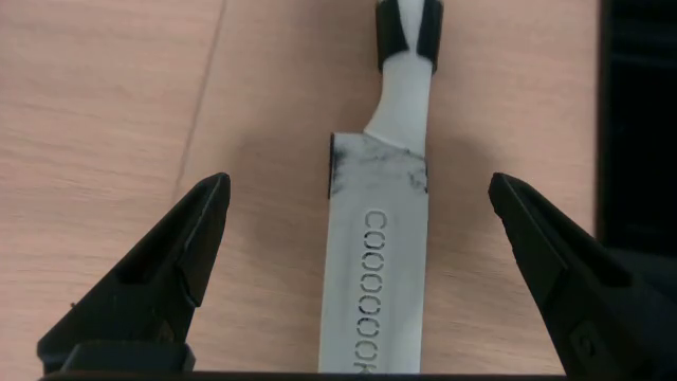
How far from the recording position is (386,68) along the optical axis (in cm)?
16.1

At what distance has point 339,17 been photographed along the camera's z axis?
0.188 m

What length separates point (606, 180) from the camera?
6.27 inches

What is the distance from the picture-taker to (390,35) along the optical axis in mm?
161

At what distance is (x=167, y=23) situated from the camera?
0.193 m

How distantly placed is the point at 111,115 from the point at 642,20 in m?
0.283

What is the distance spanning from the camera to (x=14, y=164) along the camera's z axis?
17.8 cm

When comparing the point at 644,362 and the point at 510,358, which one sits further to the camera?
the point at 510,358

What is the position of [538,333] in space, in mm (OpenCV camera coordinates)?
(88, 62, 148)

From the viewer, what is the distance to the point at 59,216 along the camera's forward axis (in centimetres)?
17.1

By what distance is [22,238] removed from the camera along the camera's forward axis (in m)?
0.169

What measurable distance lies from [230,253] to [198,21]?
132mm

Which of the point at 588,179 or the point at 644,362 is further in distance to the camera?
the point at 588,179

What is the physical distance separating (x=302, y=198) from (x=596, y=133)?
14.7cm

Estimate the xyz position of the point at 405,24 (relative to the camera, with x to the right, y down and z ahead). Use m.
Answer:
(0.031, -0.077, 0.158)

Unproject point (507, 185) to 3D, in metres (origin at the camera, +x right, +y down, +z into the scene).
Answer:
(0.057, -0.002, 0.115)

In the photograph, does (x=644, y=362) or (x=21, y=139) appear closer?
(x=644, y=362)

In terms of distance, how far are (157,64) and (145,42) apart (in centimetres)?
1.6

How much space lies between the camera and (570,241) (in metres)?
0.089

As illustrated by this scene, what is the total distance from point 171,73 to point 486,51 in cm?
16.9

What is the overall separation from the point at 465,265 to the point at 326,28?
14.3 cm
